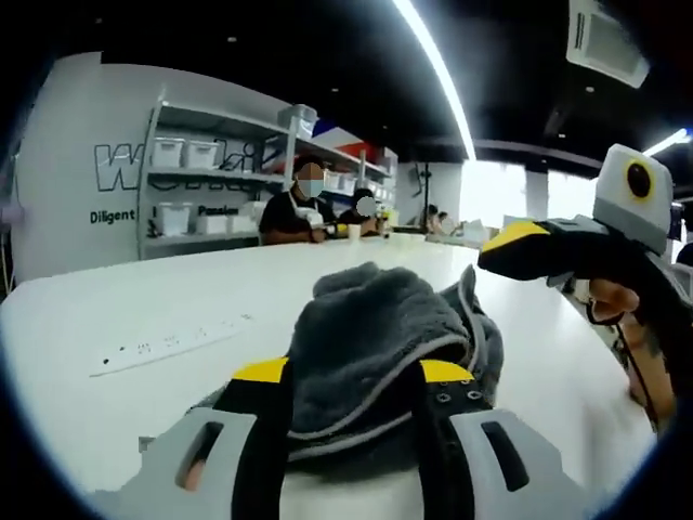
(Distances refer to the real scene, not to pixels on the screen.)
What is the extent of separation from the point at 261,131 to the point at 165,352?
8.351 feet

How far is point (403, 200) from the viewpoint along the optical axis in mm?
5597

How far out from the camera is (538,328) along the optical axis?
303mm

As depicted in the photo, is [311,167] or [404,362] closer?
[404,362]

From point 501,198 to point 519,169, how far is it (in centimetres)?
102.2

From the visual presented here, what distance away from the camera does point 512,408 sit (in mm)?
144

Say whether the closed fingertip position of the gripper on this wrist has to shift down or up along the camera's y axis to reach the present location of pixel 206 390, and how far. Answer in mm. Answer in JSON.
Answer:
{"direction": "down", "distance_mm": 70}

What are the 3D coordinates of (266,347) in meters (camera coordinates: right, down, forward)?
(-0.101, 0.106, 0.249)

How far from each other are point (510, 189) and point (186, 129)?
6.680 m

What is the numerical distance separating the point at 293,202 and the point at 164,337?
114.6 cm

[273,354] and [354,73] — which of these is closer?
[273,354]

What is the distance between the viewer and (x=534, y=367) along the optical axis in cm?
20.0

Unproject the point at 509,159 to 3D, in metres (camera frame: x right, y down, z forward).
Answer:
(4.221, -2.642, 4.609)

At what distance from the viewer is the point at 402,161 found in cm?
560.7

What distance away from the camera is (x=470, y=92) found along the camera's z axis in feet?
8.382

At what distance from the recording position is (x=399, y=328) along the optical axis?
0.142m

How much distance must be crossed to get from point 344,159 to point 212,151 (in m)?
2.260

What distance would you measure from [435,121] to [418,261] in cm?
409.9

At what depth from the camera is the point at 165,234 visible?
1.466 meters

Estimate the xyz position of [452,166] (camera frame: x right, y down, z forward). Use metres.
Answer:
(2.787, -2.554, 5.517)

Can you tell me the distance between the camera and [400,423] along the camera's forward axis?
0.338ft

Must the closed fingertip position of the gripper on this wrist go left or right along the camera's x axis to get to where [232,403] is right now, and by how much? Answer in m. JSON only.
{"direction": "left", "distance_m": 0.044}

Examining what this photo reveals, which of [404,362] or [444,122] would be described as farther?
[444,122]

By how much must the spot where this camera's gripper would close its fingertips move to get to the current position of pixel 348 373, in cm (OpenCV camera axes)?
(0.1, 2.4, 1.3)

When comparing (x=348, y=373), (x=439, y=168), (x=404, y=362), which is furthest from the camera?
(x=439, y=168)

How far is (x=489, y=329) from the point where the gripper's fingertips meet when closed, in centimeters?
15.7

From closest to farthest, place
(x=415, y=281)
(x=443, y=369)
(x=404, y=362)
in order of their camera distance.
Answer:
(x=443, y=369), (x=404, y=362), (x=415, y=281)
